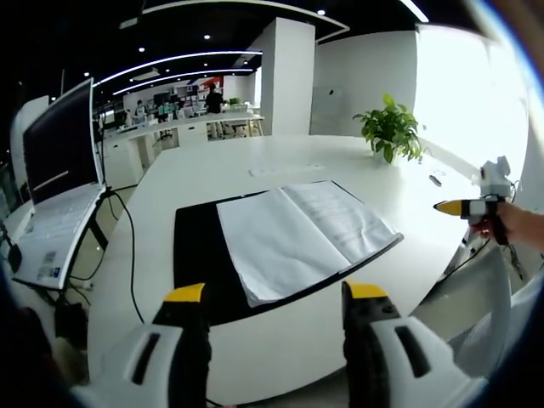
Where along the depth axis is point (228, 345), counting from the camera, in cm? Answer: 17.6 centimetres
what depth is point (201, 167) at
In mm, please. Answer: 676 millimetres
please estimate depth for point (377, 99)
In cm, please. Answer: 212.9 centimetres
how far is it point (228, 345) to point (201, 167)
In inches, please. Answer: 25.5 inches
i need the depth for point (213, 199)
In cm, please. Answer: 47.7 centimetres
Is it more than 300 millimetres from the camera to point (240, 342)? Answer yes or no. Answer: No
